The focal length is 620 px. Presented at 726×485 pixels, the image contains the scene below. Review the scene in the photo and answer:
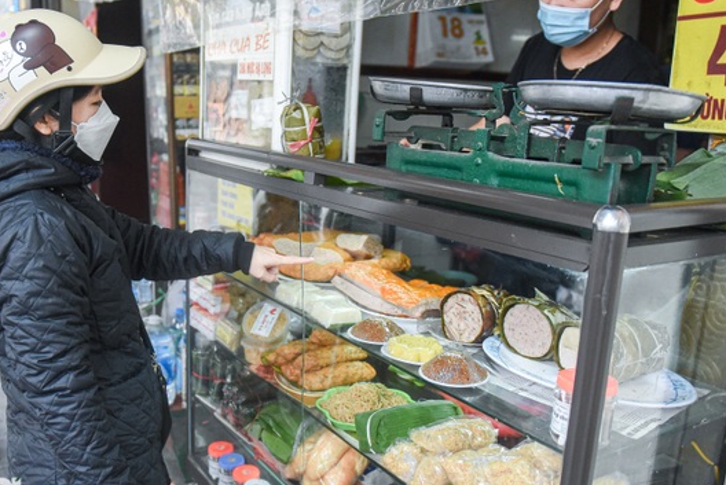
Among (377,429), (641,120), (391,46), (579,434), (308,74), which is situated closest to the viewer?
(579,434)

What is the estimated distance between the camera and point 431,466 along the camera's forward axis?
2.10m

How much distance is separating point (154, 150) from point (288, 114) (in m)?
3.10

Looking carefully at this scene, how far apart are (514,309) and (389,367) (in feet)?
2.09

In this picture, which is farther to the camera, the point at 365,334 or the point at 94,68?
the point at 365,334

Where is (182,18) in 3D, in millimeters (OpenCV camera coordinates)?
(-1073, -1330, 3626)

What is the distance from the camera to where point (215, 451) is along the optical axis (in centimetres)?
327

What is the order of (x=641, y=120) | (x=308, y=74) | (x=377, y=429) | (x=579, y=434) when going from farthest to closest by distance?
1. (x=308, y=74)
2. (x=377, y=429)
3. (x=641, y=120)
4. (x=579, y=434)

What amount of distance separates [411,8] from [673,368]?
1.41 m

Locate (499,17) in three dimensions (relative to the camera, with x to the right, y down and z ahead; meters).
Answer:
(1.25, -2.07, 5.70)

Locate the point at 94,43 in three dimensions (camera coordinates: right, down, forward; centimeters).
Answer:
(-86, -63, 194)

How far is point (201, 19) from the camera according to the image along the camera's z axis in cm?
344

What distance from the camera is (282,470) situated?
2938 mm

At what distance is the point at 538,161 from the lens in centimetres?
159

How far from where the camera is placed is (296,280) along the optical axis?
276 centimetres

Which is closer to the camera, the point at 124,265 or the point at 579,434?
the point at 579,434

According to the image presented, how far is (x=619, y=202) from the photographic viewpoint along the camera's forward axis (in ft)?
4.85

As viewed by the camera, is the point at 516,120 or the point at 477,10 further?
the point at 477,10

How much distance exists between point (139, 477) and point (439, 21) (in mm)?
4382

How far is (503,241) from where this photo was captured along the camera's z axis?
1.53 meters

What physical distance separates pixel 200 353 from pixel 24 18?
2170 mm

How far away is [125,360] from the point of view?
2033 millimetres

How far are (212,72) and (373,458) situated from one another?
7.58ft
